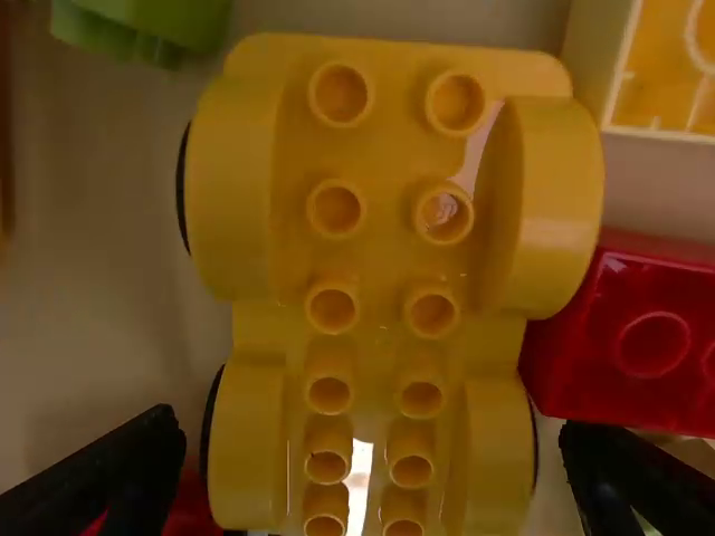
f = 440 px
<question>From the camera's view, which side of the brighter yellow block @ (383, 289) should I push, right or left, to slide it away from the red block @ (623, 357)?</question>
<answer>right</answer>
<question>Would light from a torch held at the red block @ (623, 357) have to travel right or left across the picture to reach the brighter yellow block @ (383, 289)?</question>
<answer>left</answer>
